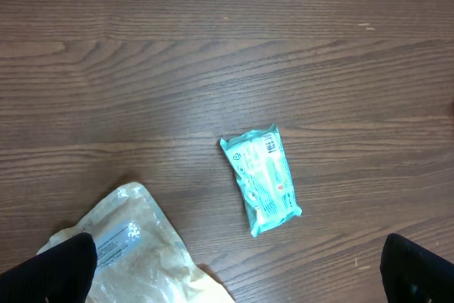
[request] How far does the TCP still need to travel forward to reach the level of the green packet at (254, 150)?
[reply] 9.5 inches
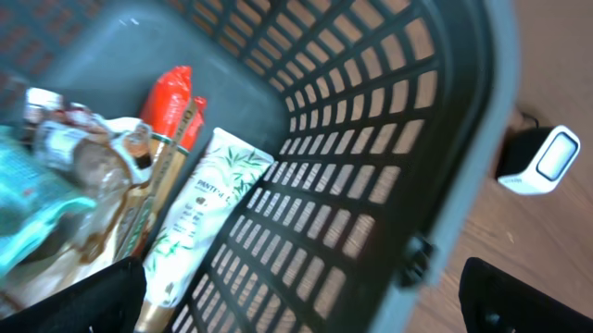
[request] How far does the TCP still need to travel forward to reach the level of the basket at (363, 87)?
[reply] 7.3 inches
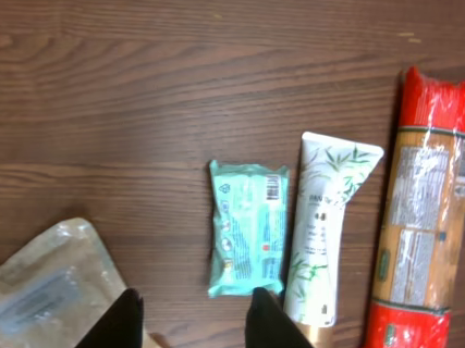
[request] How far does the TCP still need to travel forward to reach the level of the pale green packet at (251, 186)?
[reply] 9.1 inches
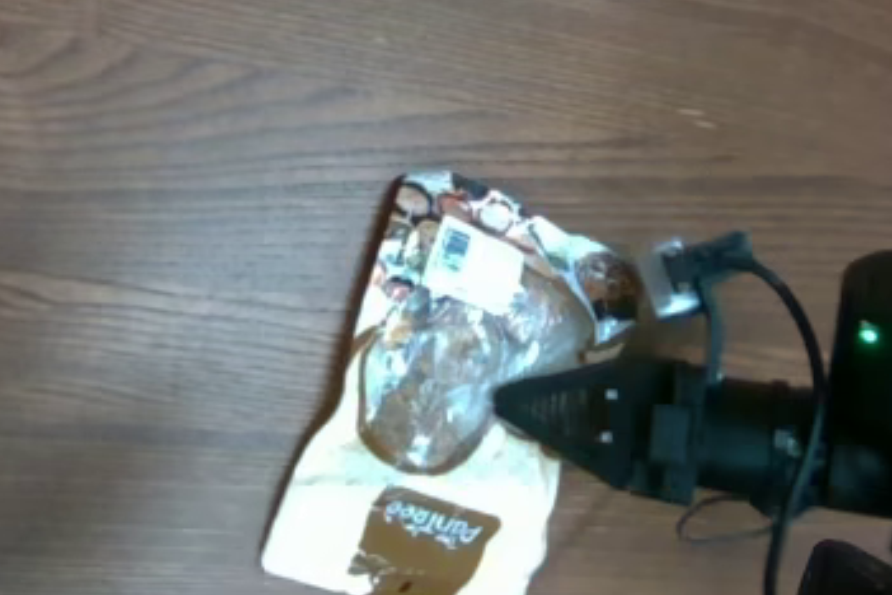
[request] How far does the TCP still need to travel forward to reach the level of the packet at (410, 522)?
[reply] 11.1 inches
